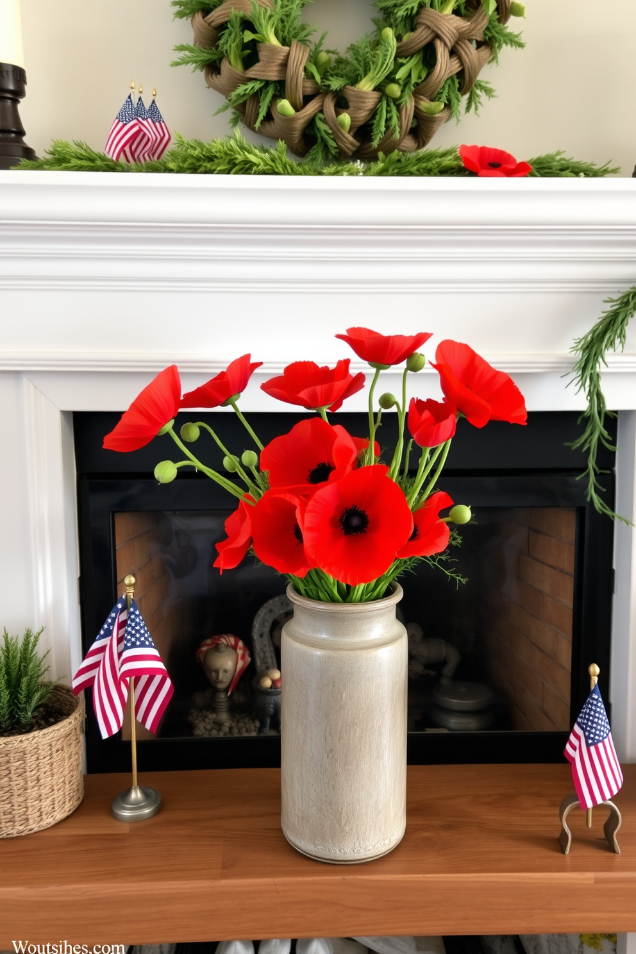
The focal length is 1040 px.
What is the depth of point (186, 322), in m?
1.31
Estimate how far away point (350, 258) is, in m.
1.28
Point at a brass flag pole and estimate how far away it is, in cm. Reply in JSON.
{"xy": [133, 795], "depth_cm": 130.9}
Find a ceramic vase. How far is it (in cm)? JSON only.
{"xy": [343, 727], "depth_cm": 116.7}
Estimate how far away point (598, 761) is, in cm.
121.6
